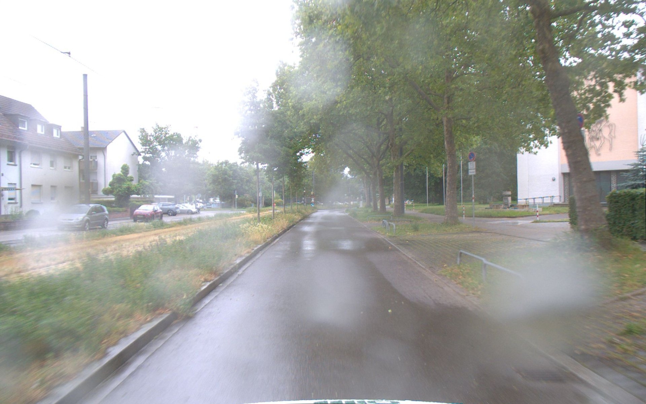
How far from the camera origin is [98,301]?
6.45 meters

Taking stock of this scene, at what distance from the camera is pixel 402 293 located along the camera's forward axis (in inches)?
361

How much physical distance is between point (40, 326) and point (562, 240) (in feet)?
35.5

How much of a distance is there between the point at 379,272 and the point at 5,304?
7.35m

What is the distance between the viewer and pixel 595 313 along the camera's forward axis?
7112mm

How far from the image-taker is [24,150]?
44198 mm

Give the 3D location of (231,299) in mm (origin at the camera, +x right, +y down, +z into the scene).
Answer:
(-1515, 1505, 8516)

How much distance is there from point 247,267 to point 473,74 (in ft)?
43.1

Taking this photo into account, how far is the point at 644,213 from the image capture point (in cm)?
1633

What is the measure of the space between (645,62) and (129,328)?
14775mm

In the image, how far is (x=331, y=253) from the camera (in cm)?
1553

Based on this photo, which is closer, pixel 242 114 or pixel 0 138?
pixel 242 114

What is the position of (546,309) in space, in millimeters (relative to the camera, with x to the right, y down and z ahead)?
(2882, 1396, 7182)

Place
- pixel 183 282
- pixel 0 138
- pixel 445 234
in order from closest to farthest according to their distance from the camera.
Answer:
pixel 183 282 → pixel 445 234 → pixel 0 138

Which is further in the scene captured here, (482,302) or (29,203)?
(29,203)

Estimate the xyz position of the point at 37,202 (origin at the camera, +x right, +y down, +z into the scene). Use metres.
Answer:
(-24.73, 0.27, 46.27)

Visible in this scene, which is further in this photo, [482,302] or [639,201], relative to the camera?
[639,201]

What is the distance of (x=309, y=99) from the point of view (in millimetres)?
34757

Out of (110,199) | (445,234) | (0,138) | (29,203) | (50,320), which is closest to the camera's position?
(50,320)

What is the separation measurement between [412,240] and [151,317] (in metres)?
13.8

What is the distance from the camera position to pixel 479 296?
343 inches

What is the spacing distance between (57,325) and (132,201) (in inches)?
2311

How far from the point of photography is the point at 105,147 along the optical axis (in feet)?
241
